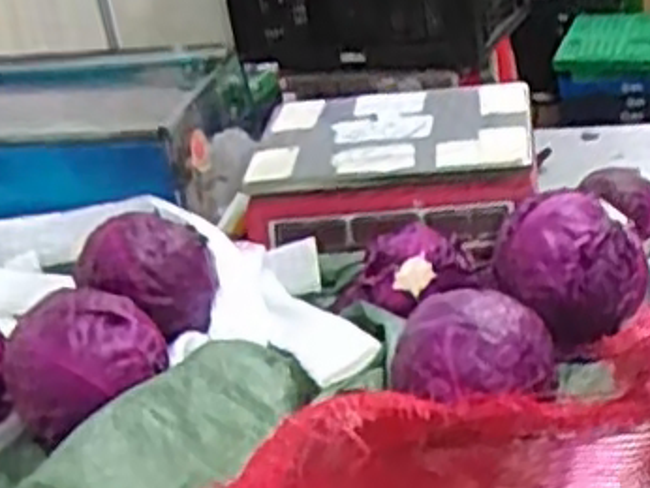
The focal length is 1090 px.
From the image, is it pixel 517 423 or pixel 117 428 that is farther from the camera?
pixel 117 428

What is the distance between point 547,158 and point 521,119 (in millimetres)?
153

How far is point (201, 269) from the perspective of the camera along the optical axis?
1.06 meters

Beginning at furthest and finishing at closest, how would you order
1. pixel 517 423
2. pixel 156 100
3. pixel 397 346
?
1. pixel 156 100
2. pixel 397 346
3. pixel 517 423

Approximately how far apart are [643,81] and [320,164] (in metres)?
1.79

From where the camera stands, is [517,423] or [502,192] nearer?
[517,423]

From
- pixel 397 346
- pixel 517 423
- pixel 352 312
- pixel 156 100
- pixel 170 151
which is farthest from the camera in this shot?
pixel 156 100

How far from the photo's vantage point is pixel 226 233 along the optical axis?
117.3 centimetres

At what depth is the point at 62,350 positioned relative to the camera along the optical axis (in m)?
0.92

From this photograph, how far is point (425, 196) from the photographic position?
109.2 centimetres

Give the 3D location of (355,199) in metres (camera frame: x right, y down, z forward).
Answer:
(0.032, -0.044, 1.113)

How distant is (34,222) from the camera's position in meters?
1.23

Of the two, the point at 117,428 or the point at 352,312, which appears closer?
the point at 117,428

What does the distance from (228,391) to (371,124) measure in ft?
1.45

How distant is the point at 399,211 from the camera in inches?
43.55

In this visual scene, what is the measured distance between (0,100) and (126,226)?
0.51 metres

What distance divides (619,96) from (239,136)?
5.083ft

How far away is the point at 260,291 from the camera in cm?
114.9

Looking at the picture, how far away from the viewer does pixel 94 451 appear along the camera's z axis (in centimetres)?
86.6

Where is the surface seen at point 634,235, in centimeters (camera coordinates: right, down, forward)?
(26.6, -0.8, 92.2)

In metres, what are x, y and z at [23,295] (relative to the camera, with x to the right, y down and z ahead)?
(-0.332, 0.058, 1.242)

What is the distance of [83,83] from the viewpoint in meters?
1.39

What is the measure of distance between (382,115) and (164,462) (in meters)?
0.54
